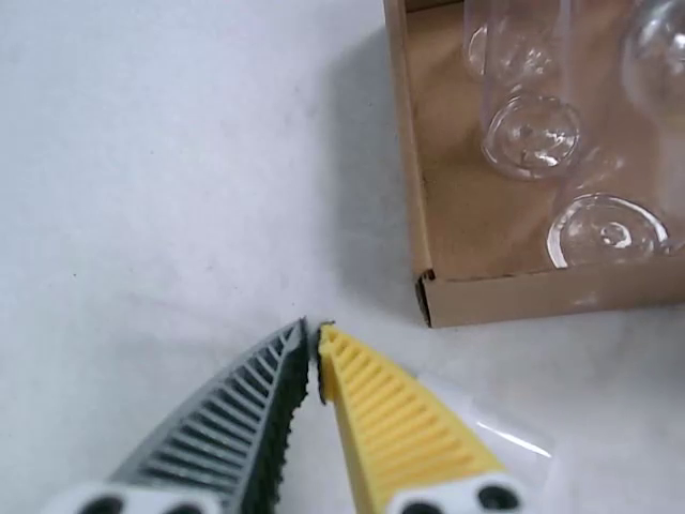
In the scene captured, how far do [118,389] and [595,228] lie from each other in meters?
0.184

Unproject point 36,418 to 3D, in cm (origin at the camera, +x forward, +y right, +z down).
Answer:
(18.8, -11.9, 6.2)

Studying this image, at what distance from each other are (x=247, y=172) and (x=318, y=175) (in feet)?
0.109

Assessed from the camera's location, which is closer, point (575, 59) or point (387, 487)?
point (387, 487)

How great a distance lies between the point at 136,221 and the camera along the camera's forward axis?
0.216m

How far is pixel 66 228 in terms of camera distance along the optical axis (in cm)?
22.4

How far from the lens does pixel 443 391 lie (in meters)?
0.158

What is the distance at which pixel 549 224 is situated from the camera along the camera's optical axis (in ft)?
0.566

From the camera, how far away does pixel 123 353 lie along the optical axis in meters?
0.191

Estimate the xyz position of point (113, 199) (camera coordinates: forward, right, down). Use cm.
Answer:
(22.4, -10.6, -2.8)

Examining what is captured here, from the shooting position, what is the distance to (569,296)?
0.458 ft

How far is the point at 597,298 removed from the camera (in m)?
0.144

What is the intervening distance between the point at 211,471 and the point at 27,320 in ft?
0.555

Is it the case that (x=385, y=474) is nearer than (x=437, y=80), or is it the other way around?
(x=385, y=474)

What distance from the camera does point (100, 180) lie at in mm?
231

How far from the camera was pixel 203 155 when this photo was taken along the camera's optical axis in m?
0.223

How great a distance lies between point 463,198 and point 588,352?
0.068 metres

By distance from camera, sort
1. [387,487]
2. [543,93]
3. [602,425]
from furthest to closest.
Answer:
[543,93] → [602,425] → [387,487]

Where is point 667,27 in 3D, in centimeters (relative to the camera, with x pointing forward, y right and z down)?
(18.5, 12.5, -9.0)

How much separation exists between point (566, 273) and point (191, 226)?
0.151m

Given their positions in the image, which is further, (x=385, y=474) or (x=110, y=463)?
(x=110, y=463)

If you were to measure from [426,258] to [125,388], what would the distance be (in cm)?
13.1

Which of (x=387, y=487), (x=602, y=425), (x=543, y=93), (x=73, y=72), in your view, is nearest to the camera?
(x=387, y=487)
